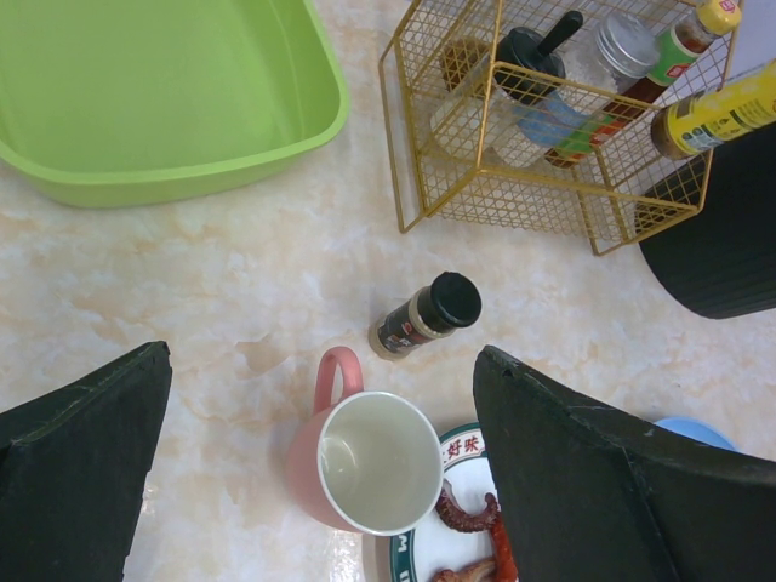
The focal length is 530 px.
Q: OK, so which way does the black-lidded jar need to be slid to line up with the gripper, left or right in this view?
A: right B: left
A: B
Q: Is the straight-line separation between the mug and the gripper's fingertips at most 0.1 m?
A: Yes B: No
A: B
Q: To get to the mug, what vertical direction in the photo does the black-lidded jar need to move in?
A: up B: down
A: B
